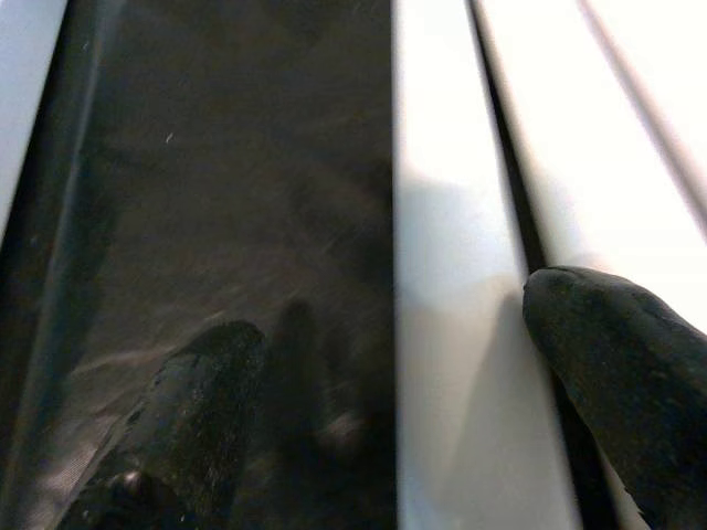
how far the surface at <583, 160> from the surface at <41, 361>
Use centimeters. 17.5
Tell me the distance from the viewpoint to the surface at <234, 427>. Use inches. 2.9
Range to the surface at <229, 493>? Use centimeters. 7.2
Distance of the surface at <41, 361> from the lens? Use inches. 5.4
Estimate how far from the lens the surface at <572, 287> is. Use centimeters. 8.3
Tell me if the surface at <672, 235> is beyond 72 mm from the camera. yes
